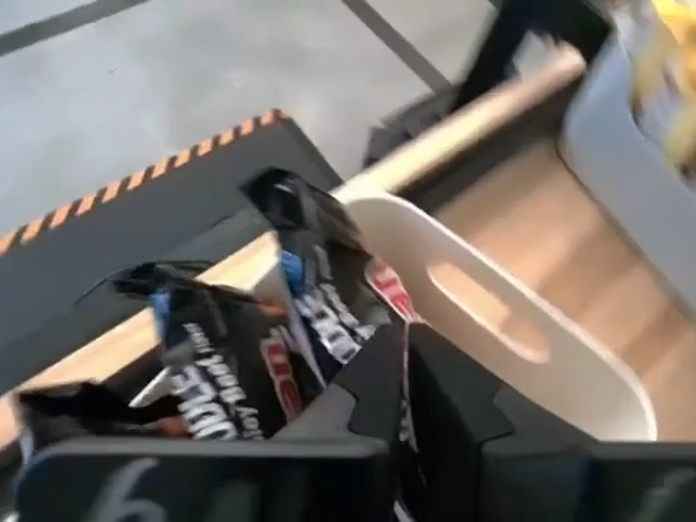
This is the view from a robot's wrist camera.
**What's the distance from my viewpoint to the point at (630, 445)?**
3.5 cm

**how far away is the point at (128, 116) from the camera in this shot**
118.2 cm

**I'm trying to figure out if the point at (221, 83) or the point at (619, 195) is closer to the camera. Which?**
The point at (619, 195)

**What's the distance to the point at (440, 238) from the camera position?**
17.5 cm

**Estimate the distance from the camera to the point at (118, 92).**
121.2 cm

